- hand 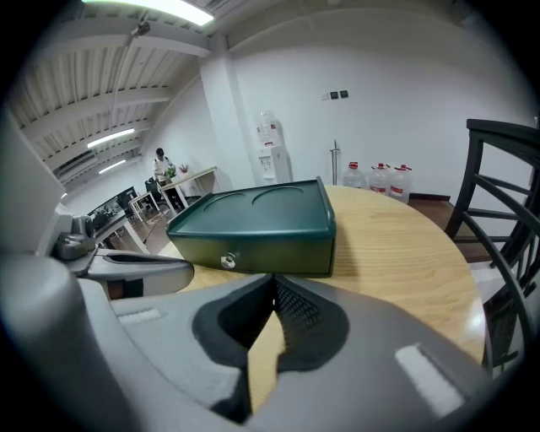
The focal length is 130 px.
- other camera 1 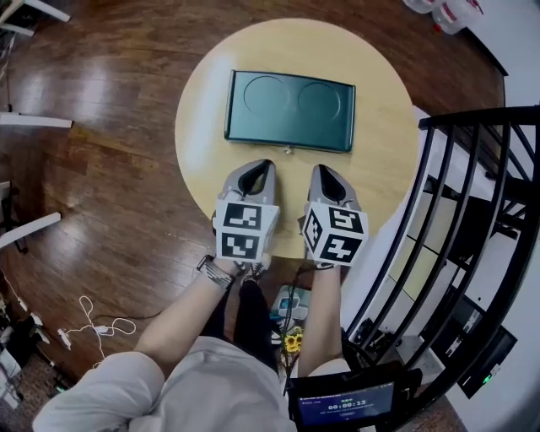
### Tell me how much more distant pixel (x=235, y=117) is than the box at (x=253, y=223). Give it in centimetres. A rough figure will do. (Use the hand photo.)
around 130 cm

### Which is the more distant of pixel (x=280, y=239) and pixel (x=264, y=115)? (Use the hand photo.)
pixel (x=264, y=115)

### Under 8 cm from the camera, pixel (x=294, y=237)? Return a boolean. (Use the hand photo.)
false

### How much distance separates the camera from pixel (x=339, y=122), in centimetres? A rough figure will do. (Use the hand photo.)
around 119 cm

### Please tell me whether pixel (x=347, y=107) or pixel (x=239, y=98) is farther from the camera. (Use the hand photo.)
pixel (x=239, y=98)

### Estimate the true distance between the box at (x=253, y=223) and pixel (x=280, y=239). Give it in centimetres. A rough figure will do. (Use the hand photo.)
around 4 cm

